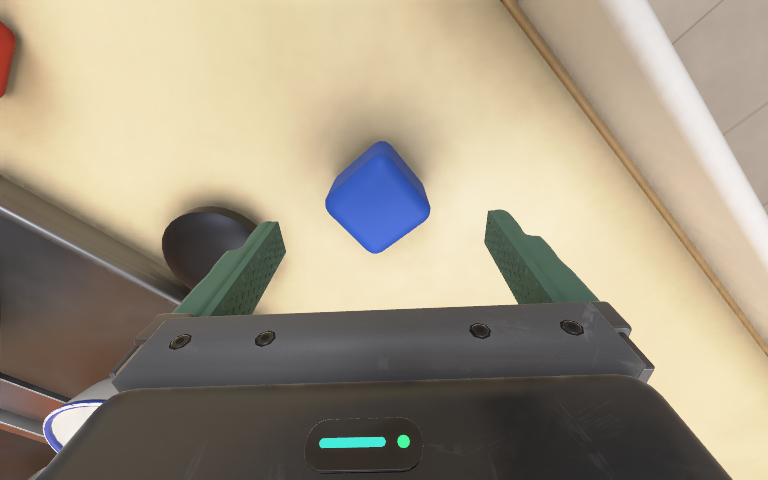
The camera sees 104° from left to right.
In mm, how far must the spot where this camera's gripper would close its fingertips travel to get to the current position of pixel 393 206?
18

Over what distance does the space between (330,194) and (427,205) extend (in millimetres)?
57

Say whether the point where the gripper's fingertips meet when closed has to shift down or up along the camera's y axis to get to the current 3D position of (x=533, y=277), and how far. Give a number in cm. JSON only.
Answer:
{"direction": "down", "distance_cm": 1.8}

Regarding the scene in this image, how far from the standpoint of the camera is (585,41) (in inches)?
5.51

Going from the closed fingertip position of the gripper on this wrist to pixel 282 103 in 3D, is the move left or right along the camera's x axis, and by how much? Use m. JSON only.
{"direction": "left", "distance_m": 0.064}

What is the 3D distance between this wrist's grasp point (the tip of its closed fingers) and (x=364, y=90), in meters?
0.093

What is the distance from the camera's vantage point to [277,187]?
220 millimetres

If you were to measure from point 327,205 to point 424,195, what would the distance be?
5.9 centimetres

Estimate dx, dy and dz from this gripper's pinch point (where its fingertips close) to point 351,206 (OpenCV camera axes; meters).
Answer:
(-0.018, -0.015, 0.009)

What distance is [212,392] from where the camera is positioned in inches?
2.34

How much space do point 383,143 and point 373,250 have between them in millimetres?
68

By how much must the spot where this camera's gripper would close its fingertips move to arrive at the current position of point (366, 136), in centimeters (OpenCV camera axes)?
(-1.1, -6.5, 3.8)

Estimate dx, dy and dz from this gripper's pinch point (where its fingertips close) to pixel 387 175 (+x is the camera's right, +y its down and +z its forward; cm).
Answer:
(0.3, -3.1, 0.0)

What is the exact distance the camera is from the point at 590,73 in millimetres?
159

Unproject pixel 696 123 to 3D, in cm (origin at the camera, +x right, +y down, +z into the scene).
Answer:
(13.6, -5.1, 13.1)

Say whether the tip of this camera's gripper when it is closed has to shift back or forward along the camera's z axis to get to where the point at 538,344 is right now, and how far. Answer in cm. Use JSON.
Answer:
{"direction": "back", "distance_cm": 9.9}

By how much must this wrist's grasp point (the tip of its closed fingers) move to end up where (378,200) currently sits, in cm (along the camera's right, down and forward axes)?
(-0.2, -1.8, 0.7)

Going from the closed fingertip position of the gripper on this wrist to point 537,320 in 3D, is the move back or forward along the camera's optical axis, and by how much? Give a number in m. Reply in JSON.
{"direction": "back", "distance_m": 0.093}

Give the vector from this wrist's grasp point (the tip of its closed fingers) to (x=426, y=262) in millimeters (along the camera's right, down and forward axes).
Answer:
(36, 23, 88)

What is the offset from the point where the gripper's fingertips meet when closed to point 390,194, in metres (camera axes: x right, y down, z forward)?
(0.004, -0.021, 0.005)
